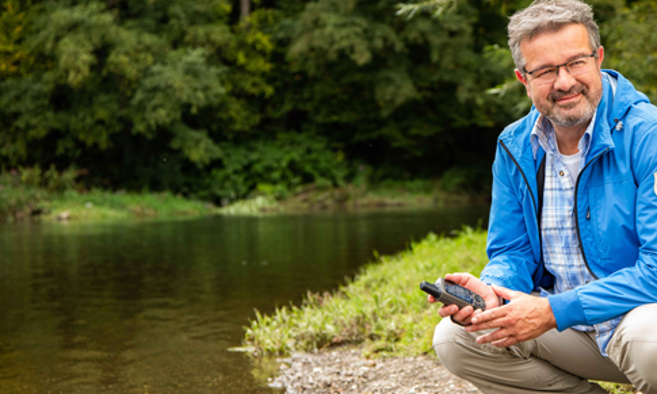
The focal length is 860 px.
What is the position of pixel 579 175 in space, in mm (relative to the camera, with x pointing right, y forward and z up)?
(812, 2765, 71)

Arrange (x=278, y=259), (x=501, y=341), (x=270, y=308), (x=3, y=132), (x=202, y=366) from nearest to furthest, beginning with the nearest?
(x=501, y=341)
(x=202, y=366)
(x=270, y=308)
(x=278, y=259)
(x=3, y=132)

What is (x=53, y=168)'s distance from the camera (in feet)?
78.3

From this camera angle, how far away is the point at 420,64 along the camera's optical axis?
29040mm

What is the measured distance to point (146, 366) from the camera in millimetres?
5217

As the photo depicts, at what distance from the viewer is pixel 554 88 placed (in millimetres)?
2793

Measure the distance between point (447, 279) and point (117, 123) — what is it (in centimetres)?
2390

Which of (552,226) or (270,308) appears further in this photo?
(270,308)

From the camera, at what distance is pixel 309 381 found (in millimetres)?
4717

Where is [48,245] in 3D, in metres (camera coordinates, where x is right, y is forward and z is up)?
(-4.35, 13.64, -0.76)

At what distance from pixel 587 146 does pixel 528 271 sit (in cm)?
51

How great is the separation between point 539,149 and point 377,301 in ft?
10.7

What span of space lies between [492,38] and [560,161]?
27214 millimetres

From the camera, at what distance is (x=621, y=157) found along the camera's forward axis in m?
2.69

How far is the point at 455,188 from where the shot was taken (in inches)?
1141

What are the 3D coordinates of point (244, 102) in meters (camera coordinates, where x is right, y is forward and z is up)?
(-2.73, 28.49, 3.09)

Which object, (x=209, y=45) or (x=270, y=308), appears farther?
(x=209, y=45)

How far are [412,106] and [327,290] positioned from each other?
2273cm

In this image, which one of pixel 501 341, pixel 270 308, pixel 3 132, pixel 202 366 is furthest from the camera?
pixel 3 132

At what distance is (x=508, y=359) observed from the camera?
2.90 meters

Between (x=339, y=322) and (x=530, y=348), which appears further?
(x=339, y=322)

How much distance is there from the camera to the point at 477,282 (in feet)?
9.14

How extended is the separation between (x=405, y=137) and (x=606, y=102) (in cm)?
2716
